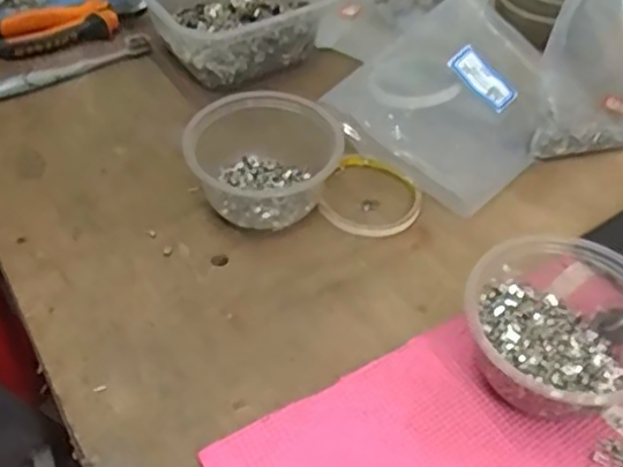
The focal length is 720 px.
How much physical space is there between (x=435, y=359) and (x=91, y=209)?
0.284 m

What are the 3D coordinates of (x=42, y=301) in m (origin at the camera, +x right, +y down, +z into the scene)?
(-0.185, 0.047, 0.494)

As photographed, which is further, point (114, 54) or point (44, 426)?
point (44, 426)

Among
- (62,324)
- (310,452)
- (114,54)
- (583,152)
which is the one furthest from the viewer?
(114,54)

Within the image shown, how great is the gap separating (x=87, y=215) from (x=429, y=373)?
28.4 cm

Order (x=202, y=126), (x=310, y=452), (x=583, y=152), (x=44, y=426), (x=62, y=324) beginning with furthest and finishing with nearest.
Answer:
1. (x=44, y=426)
2. (x=583, y=152)
3. (x=202, y=126)
4. (x=62, y=324)
5. (x=310, y=452)

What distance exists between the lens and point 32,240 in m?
0.532

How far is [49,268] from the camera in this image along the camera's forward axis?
516 mm

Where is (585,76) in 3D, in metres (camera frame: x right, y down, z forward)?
(0.224, -0.128, 0.596)

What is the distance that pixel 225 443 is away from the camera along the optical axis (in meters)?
0.420

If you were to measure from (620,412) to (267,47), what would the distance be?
40.7 cm

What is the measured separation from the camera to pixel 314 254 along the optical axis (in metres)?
0.536

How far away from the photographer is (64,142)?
588 millimetres

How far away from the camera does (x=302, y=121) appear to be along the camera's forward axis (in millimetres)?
578

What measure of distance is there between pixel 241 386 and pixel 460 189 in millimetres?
242

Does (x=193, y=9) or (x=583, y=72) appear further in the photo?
(x=193, y=9)

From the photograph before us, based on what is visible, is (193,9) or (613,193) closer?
(613,193)

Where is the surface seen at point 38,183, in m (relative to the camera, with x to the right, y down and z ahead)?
(-0.213, -0.039, 0.563)

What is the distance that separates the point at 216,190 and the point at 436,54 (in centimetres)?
26.2

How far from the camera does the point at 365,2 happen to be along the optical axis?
739mm

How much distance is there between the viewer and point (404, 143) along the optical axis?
58.6 centimetres

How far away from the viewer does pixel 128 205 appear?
1.868 feet

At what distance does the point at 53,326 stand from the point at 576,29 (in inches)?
17.73
